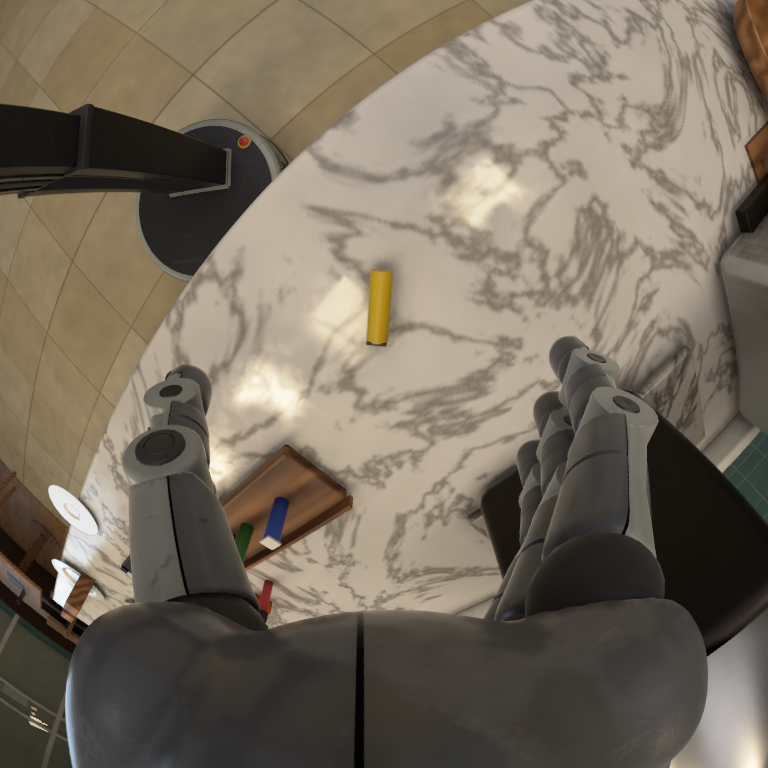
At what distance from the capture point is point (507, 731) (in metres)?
0.016

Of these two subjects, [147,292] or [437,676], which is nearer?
[437,676]

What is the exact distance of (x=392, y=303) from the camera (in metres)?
0.404

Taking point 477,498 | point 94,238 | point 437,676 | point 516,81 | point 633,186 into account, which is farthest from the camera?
point 94,238

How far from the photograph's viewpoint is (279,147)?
1077mm

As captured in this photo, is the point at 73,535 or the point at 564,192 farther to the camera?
the point at 73,535

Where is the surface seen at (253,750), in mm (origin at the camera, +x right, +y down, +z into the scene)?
(-10, 29, 14)

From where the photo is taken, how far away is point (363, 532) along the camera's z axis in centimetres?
58.6

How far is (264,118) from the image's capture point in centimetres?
101.3

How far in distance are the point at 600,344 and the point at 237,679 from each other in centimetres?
53.2

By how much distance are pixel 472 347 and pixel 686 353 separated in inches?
15.32

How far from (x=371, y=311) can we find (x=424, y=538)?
440 mm

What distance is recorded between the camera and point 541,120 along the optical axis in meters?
0.298

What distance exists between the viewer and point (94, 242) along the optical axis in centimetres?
116.4

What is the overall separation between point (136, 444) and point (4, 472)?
4.385 m

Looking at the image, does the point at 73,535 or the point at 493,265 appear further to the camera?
the point at 73,535

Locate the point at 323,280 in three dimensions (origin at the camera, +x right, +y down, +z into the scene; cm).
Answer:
(-7.1, -12.2, 38.9)

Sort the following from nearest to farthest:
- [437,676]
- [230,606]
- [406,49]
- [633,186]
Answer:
1. [437,676]
2. [230,606]
3. [633,186]
4. [406,49]

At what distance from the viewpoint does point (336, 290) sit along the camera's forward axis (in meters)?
0.395

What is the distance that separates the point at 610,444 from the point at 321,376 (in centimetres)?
40.3

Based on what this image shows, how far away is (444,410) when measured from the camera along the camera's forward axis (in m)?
0.472

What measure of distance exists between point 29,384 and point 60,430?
16.27 inches

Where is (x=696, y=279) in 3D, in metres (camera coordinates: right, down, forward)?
(0.512, -0.171, 0.379)
